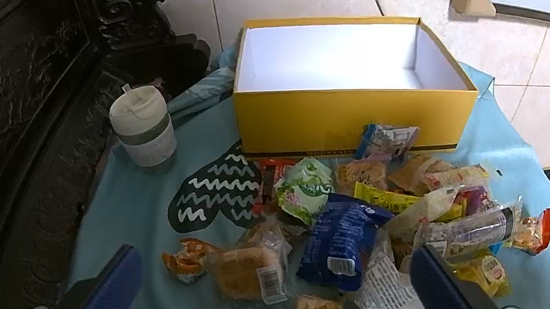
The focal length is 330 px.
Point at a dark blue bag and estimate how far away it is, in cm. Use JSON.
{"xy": [340, 240], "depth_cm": 30.6}
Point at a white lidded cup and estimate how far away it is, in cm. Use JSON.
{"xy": [143, 129], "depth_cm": 39.8}
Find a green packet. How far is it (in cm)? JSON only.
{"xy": [303, 190], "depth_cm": 39.3}
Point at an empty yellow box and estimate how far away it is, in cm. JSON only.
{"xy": [350, 118], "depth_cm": 40.8}
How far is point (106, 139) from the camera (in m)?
0.451
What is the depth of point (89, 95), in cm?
46.4
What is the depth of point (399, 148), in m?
0.420
